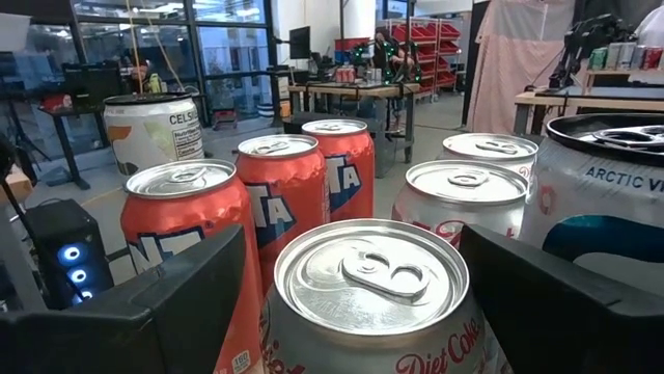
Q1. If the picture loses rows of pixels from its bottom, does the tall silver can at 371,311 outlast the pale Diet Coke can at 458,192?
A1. no

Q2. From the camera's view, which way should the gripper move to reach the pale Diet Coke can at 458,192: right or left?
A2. right

